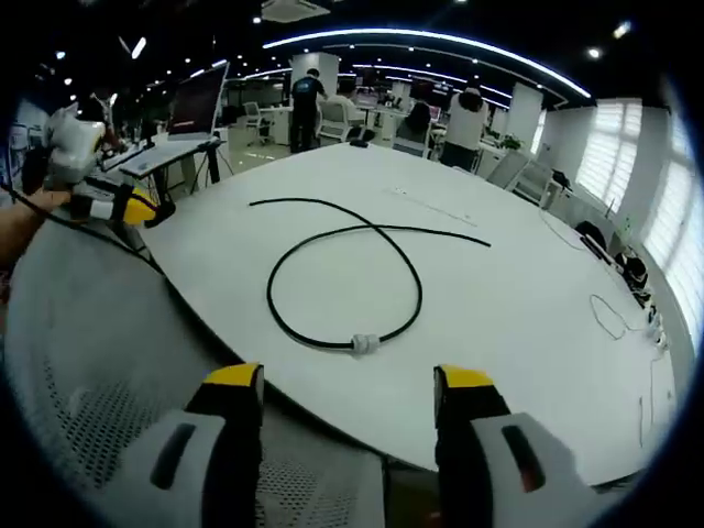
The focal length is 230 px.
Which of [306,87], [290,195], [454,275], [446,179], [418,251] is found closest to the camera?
[454,275]

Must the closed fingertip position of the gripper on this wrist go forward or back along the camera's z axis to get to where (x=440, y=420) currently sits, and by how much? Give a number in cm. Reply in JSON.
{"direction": "back", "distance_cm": 5.8}

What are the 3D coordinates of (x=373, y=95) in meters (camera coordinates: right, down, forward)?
(0.349, -2.714, 2.945)

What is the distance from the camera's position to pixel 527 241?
1.821ft

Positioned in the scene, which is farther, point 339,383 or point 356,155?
point 356,155

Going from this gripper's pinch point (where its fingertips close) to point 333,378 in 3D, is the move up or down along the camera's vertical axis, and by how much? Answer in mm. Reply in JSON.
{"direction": "down", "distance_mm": 67}

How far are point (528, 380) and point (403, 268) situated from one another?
28.6 cm

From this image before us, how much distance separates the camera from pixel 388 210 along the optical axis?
55.5cm

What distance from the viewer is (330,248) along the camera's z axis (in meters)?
0.417

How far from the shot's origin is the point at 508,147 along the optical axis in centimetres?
258.5

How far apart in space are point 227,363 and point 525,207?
3.817 feet

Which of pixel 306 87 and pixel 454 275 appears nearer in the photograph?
pixel 454 275

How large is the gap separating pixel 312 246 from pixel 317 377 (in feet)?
0.794

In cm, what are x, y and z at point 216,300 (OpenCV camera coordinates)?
(-20.0, 5.2, 29.8)

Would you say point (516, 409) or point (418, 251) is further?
point (418, 251)

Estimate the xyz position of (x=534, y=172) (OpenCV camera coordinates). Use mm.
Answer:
(2273, -1166, 2037)

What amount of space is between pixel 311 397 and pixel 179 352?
0.606 ft

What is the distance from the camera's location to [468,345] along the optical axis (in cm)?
28.4

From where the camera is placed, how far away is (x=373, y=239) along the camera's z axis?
17.90 inches

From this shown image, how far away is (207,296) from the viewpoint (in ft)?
0.987

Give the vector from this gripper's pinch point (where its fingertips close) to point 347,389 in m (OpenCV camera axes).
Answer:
(-0.009, 0.076, 0.105)

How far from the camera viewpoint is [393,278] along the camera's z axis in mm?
374

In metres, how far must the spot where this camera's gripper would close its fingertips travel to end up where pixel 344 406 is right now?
0.127

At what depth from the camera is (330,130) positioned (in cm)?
268.5

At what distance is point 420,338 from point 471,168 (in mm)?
2902

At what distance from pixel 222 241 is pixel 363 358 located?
0.339 m

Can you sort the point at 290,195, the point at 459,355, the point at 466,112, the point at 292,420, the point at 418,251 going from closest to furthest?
the point at 292,420, the point at 459,355, the point at 418,251, the point at 290,195, the point at 466,112
